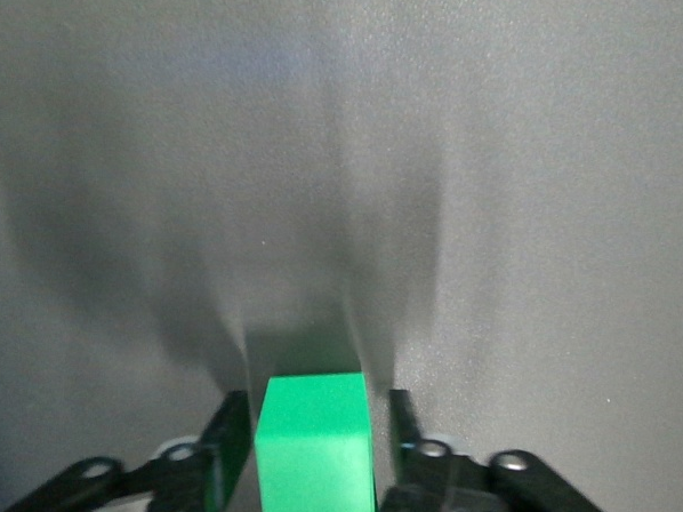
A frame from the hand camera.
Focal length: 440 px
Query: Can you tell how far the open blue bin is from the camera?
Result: I don't see any open blue bin in this image.
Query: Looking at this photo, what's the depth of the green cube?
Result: 129 mm
